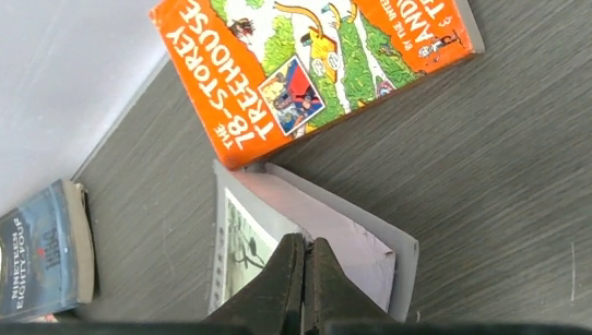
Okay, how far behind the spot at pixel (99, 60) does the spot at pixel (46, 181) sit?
154 millimeters
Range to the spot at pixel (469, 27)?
243 millimeters
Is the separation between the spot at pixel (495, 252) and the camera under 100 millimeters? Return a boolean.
false
